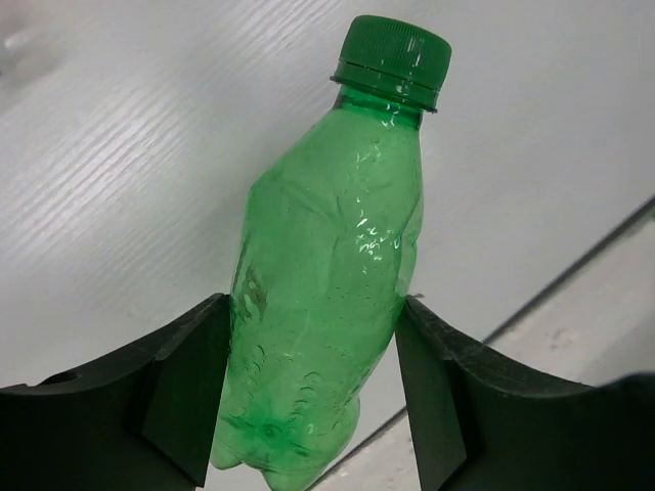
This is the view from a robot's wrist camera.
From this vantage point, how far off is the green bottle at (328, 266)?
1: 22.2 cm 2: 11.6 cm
2: 11.6 cm
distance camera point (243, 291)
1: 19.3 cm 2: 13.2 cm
2: 13.2 cm
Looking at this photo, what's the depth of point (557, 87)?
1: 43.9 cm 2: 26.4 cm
2: 26.4 cm
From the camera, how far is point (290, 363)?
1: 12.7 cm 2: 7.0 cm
1: 12.7 cm
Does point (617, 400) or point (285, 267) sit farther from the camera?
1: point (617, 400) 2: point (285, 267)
2: point (285, 267)
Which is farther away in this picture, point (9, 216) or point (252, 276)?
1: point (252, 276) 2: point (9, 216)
2: point (9, 216)
